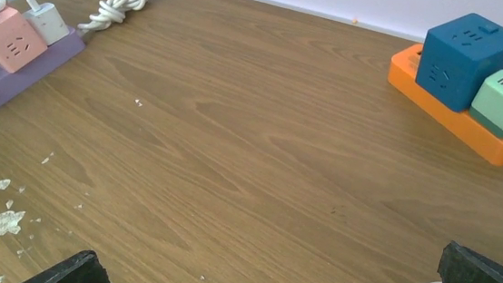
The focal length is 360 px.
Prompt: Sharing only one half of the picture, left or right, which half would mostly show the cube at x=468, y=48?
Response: right

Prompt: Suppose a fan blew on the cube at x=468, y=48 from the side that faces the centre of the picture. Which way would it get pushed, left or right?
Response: right

